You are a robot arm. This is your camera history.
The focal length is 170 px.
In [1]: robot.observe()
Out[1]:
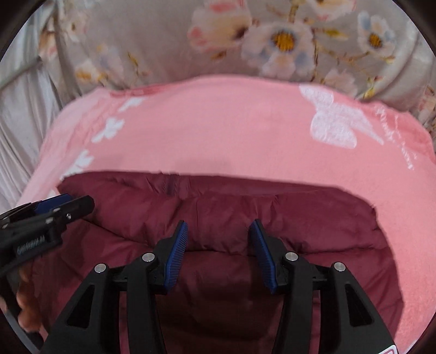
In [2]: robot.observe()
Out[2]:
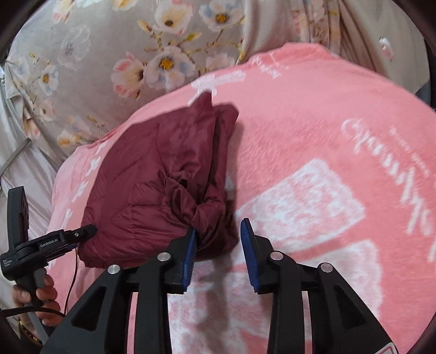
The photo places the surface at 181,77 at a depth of 63.4 centimeters.
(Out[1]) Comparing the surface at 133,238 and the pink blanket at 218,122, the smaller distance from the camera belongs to the surface at 133,238.
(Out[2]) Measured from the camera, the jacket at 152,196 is 16.2 centimeters away.
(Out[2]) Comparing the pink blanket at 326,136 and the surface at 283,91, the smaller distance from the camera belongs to the pink blanket at 326,136.
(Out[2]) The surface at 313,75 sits 33.6 centimeters from the camera.
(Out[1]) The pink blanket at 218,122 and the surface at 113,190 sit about 24.1 centimeters from each other.
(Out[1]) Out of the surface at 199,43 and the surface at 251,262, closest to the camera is the surface at 251,262.
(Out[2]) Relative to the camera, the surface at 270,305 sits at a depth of 10.3 centimeters.
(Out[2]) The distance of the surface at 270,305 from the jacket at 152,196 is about 14.8 centimeters.
